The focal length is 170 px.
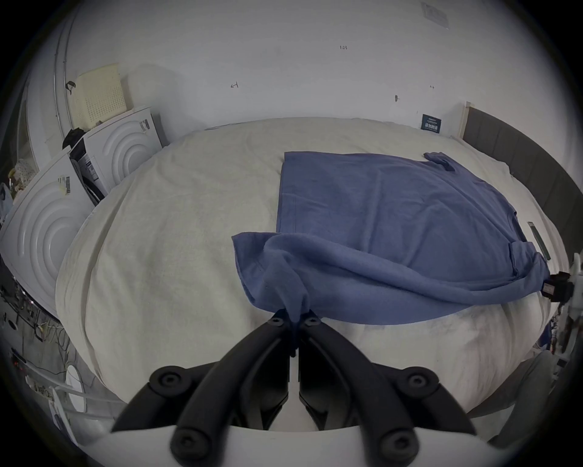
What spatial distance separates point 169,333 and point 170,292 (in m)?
0.053

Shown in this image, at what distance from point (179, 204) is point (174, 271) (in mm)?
167

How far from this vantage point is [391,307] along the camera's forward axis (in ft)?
0.459

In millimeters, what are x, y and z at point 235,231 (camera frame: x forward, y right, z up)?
(234, -79, 4)

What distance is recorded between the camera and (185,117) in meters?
0.870

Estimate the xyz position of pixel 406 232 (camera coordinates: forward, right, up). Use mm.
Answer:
(209, 160, 3)

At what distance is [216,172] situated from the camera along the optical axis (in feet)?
1.203

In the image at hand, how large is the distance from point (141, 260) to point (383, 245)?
14.15 inches

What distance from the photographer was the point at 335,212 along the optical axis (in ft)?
0.798

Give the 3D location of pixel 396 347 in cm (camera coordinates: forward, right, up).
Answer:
(12.1, 9.9, -10.6)

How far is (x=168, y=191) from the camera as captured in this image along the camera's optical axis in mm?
338

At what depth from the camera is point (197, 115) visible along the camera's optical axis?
0.870 meters

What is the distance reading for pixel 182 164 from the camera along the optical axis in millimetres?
452

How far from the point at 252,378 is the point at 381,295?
14.0cm

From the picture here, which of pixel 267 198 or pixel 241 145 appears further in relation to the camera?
pixel 241 145

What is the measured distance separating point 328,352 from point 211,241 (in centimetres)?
21.1

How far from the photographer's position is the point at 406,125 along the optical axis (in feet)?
2.678

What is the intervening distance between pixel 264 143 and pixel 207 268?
16.38 inches

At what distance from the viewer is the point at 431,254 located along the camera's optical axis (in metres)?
0.181

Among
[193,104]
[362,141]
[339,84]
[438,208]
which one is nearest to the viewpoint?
[438,208]

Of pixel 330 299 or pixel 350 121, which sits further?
pixel 350 121

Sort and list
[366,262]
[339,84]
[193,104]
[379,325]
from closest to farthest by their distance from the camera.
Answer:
[379,325]
[366,262]
[339,84]
[193,104]

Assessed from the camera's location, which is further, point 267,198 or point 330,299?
point 267,198
